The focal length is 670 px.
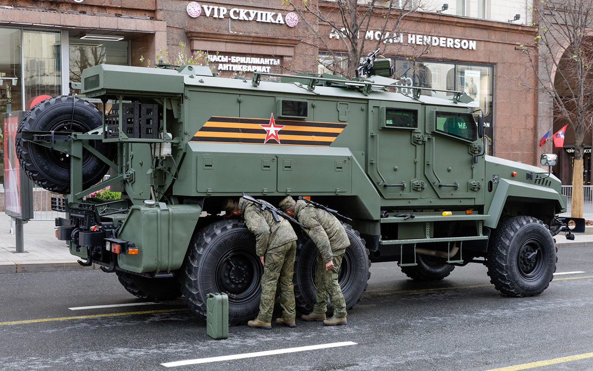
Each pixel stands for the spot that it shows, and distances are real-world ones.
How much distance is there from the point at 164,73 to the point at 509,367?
4.73 m

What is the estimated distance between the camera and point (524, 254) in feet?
32.7

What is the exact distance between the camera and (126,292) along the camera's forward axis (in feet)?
32.7

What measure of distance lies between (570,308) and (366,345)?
364 cm

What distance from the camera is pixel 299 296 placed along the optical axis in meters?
8.14

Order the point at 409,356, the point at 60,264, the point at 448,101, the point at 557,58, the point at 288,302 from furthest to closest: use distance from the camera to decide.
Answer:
1. the point at 557,58
2. the point at 60,264
3. the point at 448,101
4. the point at 288,302
5. the point at 409,356

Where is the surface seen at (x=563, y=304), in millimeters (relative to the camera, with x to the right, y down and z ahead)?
(3718, 1657, 9359)

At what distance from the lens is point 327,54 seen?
73.0 ft

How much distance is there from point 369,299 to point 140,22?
13.9 metres

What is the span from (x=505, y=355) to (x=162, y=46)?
16.5 meters

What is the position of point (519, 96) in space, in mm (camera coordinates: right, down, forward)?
(9305, -3703, 28094)

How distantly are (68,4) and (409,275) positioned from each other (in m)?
13.7

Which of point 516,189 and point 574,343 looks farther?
point 516,189

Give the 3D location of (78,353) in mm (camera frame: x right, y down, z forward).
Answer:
(-2107, 1629, 6520)

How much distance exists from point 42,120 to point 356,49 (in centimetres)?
890

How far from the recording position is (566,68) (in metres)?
24.3

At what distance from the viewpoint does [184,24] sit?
2109 centimetres

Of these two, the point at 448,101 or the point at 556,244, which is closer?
the point at 448,101

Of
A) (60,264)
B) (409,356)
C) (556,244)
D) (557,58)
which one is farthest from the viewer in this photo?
(557,58)

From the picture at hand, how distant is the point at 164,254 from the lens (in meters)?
7.35

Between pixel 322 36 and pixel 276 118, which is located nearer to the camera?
pixel 276 118

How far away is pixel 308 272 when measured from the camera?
27.0 feet

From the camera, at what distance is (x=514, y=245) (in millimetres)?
9742
